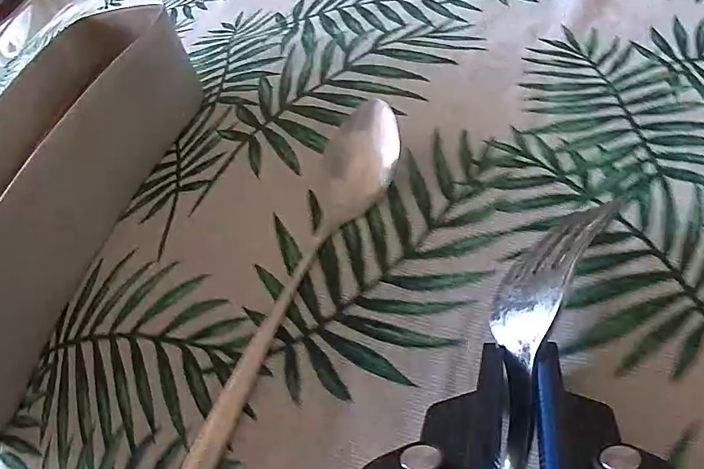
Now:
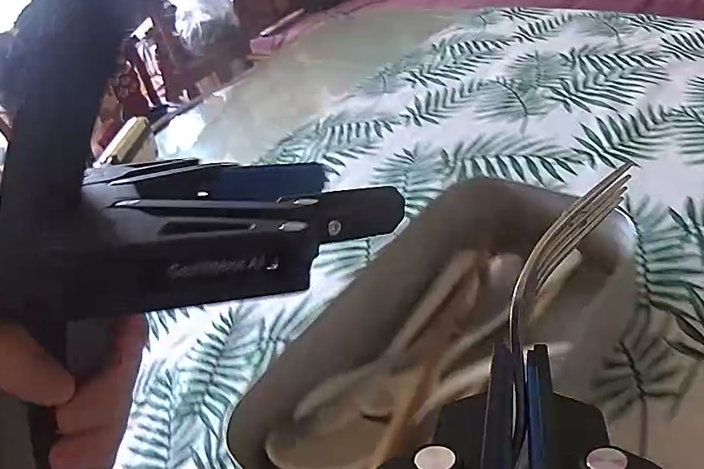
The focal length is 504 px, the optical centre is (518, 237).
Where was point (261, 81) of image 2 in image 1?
[15, 19]
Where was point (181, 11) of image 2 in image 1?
out of view
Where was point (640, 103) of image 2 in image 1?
out of view
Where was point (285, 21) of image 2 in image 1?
out of view
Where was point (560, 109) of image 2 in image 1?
out of view
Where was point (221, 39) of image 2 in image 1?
out of view
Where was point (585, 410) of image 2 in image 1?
on the gripper
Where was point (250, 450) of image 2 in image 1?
out of view
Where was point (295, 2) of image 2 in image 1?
out of view
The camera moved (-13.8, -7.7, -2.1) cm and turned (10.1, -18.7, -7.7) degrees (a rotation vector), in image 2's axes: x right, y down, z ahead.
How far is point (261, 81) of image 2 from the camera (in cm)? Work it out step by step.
Match in image 1: (15, 19)
Lens distortion: too large to triangulate
Estimated depth ≈ 73.2 cm
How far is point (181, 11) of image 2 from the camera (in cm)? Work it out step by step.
Match in image 1: out of view, so can't triangulate
Estimated depth ≈ 147.3 cm
